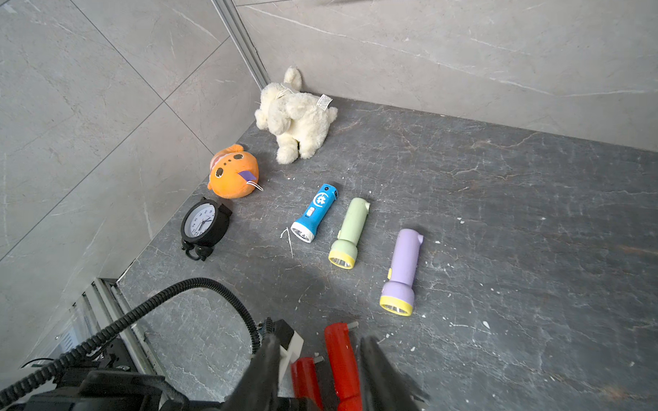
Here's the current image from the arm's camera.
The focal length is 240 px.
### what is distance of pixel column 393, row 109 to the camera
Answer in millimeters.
Maybe 587 millimeters.

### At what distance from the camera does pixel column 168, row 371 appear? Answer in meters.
That's 0.438 meters.

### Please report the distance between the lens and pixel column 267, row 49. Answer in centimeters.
Estimated at 70.8 centimeters.

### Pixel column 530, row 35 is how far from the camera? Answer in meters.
Looks like 0.361 meters.

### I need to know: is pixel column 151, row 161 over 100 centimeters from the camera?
no

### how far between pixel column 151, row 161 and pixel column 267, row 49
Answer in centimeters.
44.0 centimeters or so.

